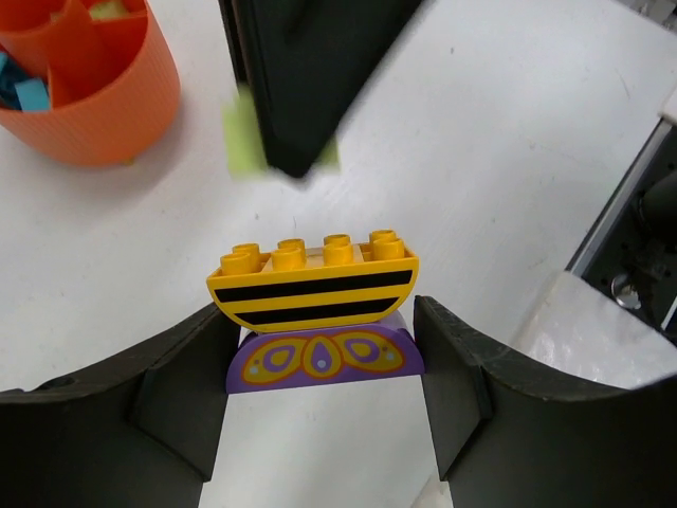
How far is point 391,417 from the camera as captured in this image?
318 millimetres

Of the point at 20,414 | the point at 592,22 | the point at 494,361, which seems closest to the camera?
the point at 20,414

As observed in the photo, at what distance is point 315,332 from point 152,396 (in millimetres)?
58

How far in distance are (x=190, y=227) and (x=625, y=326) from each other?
0.38 m

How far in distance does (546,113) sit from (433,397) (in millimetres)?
386

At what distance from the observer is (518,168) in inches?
15.25

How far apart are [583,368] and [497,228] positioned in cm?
13.4

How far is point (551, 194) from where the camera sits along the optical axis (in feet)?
1.25

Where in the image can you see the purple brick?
[323,358]

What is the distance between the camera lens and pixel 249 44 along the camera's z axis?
0.322ft

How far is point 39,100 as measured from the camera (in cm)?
29.5

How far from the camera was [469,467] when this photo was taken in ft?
0.28

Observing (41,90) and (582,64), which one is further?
(582,64)

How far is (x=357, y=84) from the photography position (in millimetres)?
109

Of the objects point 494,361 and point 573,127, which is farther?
point 573,127

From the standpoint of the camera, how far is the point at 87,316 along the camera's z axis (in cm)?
33.2

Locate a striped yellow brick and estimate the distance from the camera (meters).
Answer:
(315, 289), 0.127 meters

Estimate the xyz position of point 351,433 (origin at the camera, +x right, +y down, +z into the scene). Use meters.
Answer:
(0.008, 0.132, 0.313)

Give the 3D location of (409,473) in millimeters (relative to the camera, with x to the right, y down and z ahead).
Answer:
(51, 159, 306)
